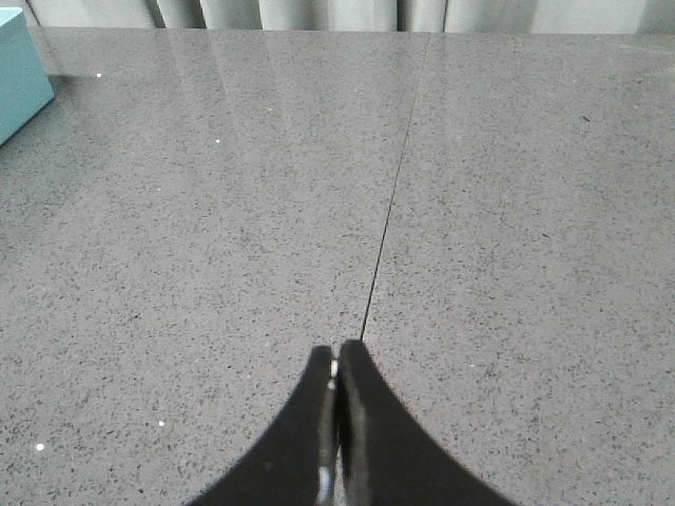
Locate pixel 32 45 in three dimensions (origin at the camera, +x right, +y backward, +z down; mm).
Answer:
(-335, -581, -216)

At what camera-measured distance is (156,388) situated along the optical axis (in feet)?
1.104

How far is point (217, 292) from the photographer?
0.390 m

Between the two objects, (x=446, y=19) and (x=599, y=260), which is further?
(x=446, y=19)

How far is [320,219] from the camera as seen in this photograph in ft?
1.435

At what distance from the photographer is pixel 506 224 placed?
0.415m

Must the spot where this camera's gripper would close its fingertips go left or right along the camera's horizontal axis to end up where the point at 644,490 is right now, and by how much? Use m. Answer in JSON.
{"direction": "right", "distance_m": 0.158}

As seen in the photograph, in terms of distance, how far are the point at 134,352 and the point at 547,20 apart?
59.4 cm

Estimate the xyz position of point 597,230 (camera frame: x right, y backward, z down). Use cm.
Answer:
(20.2, -40.2, -0.8)

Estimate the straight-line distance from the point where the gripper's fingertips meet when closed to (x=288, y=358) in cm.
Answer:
23.5

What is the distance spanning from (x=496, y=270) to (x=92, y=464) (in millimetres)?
292

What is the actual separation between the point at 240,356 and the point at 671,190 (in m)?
0.365

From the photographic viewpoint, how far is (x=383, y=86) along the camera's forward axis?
58.4 centimetres

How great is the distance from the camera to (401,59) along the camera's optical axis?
2.049 feet

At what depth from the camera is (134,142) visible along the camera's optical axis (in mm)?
545

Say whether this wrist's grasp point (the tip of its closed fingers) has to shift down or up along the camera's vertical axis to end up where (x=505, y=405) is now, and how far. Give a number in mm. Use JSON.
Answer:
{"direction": "down", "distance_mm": 65}

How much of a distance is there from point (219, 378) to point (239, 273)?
9.1 cm

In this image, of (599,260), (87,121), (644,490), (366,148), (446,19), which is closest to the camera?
(644,490)

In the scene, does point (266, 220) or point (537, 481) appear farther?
point (266, 220)

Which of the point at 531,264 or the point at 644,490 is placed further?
the point at 531,264

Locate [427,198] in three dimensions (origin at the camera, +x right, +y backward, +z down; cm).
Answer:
(8.0, -44.6, -3.6)

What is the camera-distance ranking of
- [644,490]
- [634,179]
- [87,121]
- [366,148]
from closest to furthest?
[644,490] → [634,179] → [366,148] → [87,121]

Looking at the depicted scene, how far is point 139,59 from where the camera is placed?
2.250ft

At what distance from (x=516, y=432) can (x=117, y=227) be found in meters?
0.352

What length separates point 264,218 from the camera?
44.5 cm

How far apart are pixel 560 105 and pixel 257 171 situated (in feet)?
1.018

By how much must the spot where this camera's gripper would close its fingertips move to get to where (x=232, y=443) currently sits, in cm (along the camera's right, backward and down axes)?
(-6.3, -18.9, 8.7)
